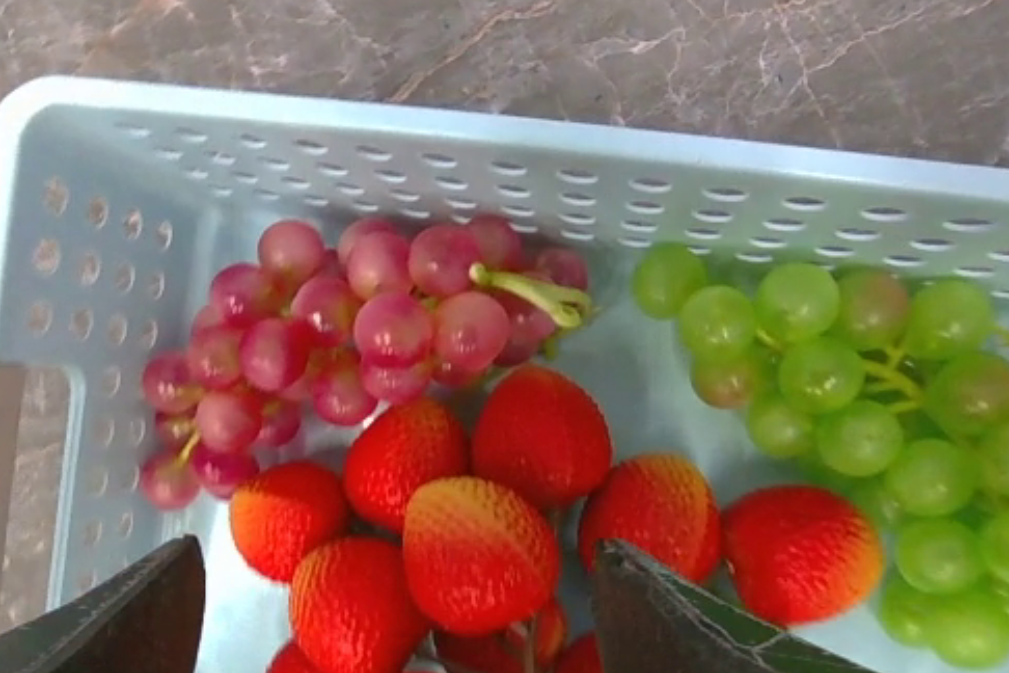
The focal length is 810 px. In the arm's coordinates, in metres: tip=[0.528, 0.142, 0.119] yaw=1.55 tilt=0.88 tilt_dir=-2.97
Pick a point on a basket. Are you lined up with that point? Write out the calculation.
Basket: pixel (117, 194)
Spot straight below the gripper: (433, 525)
Gap right in the image ≈ -0.086 m
Gap up in the image ≈ 0.084 m
Image right, in the arm's axes = (cos(yaw), sin(yaw)) = (cos(1.55), sin(1.55)) = (0.021, 1.000)
Image up, in the arm's axes = (-sin(yaw), cos(yaw)) = (-1.000, 0.021)
Move = gap right · image right + gap up · image up = -0.086 · (0.021, 1.000) + 0.084 · (-1.000, 0.021) = (-0.086, -0.084) m
Target = tip + move = (0.528, 0.142) + (-0.086, -0.084) = (0.442, 0.058) m
Distance to move = √((-0.086)² + (-0.084)²) = 0.120 m
Lined up (within 0.02 m)? 0.120 ≥ 0.02, so no
